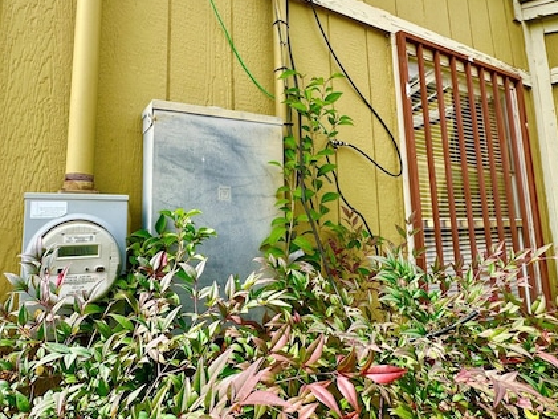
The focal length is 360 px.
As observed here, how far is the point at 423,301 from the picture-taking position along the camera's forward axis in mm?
997

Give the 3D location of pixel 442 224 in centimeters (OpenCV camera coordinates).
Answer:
(78, 6, 195)

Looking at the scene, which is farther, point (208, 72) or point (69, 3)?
point (208, 72)

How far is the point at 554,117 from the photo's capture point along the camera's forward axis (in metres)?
2.66

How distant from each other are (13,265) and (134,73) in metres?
0.68

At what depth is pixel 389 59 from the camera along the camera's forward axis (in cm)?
186

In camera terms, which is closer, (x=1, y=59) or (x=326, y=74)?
(x=1, y=59)

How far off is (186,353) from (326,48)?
4.65 feet

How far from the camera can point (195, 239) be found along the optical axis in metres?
0.90

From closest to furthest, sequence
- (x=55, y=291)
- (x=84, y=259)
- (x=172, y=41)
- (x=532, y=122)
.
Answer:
1. (x=55, y=291)
2. (x=84, y=259)
3. (x=172, y=41)
4. (x=532, y=122)

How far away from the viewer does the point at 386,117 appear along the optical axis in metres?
1.81

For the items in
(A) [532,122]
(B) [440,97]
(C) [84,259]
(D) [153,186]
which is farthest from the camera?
(A) [532,122]

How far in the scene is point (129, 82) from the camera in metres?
1.09

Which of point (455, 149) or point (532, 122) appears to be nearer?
point (455, 149)

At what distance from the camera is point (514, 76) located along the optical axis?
2499mm

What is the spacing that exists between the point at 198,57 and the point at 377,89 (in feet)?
3.07

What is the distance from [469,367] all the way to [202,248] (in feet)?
2.18

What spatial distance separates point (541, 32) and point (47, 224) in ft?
10.7

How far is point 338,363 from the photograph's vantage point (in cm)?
62

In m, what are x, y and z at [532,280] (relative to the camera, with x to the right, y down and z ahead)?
(1.43, 0.39, 2.39)

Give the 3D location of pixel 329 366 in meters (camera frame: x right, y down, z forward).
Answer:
(0.08, 0.28, 0.69)

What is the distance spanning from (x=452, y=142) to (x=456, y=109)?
0.18m

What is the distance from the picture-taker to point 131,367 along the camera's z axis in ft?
2.15
